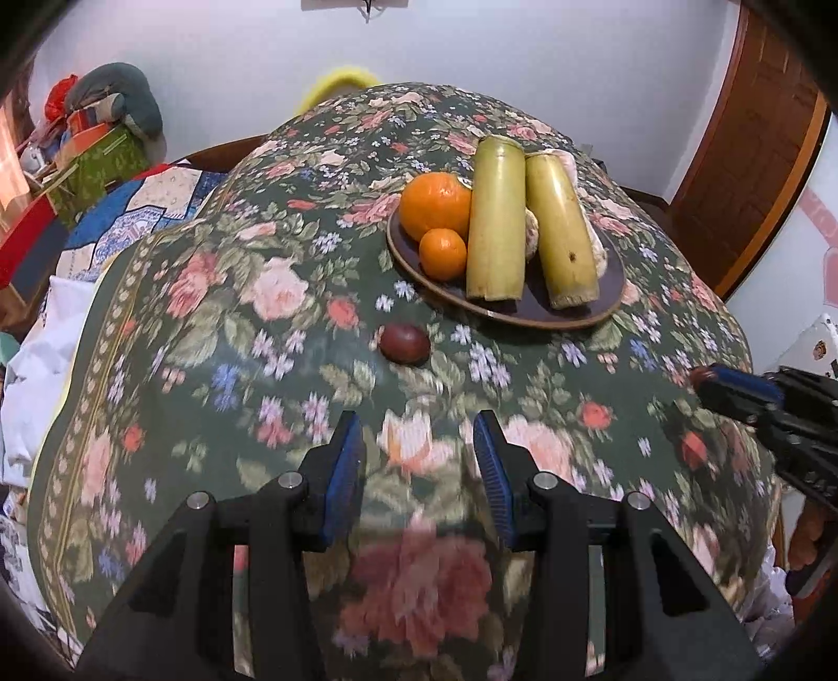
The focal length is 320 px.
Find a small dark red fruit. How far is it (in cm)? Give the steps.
Pixel: (405, 343)
Opposite edges: (377, 341), (430, 347)
Apparent size = √((430 - 377)² + (347 - 341)²) = 53 px
Actual size ≈ 2.9 cm
Distance from the camera = focal length × actual size / apparent size = 320 × 2.9 / 53 = 17.5 cm
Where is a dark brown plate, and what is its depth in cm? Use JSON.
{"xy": [608, 309], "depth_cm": 19.1}
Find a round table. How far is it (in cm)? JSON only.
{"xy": [157, 367], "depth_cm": 14.3}
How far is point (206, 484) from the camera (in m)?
0.107
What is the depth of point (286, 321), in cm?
17.9
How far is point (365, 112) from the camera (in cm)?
44.2
